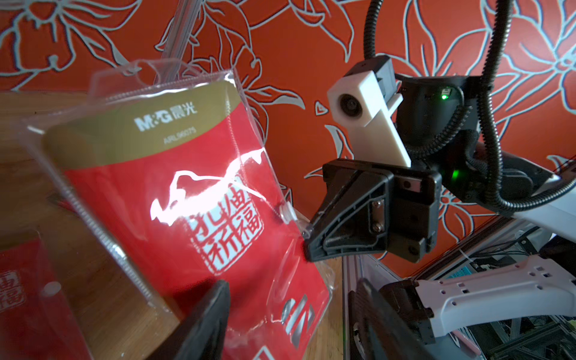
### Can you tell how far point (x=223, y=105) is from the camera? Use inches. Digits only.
4.0

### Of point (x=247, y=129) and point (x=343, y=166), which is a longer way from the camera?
point (x=343, y=166)

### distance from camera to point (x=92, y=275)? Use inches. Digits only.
9.3

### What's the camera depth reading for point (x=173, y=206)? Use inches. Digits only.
3.3

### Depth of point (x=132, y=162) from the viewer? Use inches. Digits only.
2.9

